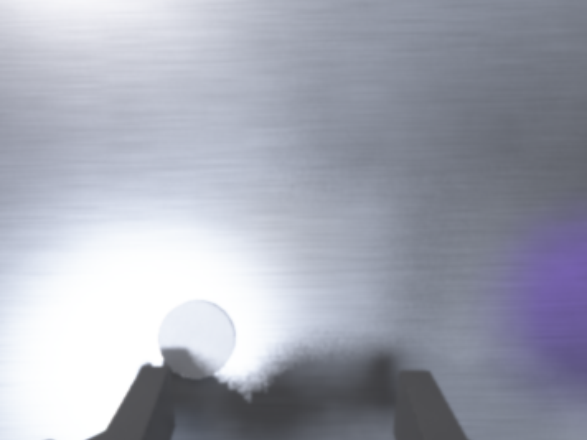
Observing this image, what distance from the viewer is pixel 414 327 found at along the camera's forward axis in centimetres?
17.8

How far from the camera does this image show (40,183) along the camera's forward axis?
17.5 centimetres

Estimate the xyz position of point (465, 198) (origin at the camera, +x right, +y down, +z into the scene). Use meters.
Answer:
(0.054, -0.006, 0.181)

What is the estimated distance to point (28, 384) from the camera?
0.558 ft

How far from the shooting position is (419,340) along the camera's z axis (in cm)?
17.8

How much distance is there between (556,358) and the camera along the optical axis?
0.180 m

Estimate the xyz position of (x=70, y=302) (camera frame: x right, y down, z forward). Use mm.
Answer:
(-72, 27, 173)

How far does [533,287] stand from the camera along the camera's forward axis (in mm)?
181

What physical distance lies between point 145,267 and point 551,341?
0.433 feet

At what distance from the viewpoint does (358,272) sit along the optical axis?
17.8 centimetres

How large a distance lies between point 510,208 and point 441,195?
2.2 cm

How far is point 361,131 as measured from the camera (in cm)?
18.1
